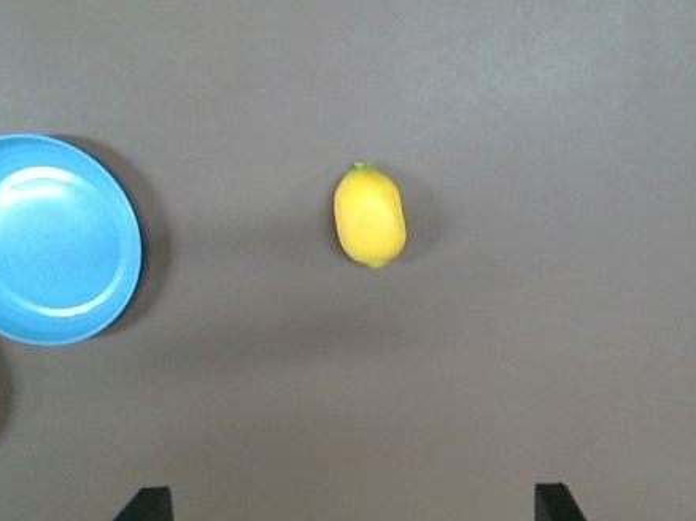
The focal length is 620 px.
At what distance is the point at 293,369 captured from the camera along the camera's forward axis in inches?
24.25

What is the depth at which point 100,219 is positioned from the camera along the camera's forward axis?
59.6 cm

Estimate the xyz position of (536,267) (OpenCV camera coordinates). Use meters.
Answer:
(0.178, 0.007, 0.569)

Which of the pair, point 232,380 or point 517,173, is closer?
point 517,173

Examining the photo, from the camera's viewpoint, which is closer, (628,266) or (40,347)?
(628,266)

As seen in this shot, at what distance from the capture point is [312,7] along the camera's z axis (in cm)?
54.6

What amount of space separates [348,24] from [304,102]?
0.078 metres

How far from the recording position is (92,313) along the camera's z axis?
610 mm

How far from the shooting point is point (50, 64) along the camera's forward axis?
1.909 feet

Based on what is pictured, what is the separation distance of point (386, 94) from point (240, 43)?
0.452ft

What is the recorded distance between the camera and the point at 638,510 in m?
0.606

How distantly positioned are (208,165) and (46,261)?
0.184 metres

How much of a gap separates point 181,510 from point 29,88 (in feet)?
1.464

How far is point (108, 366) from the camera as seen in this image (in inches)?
25.05

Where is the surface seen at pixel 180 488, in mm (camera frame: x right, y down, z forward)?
(-175, 240, 656)

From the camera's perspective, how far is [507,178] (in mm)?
555

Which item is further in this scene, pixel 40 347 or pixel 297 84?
pixel 40 347

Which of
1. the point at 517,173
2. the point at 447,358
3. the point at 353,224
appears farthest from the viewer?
the point at 447,358

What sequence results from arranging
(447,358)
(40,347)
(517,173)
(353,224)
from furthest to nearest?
(40,347) → (447,358) → (517,173) → (353,224)

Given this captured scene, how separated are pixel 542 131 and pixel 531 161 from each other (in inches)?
1.12

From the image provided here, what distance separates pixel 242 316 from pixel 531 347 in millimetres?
283

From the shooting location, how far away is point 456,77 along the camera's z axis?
543 mm

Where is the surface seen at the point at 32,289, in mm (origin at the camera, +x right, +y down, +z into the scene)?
(-304, 29, 617)
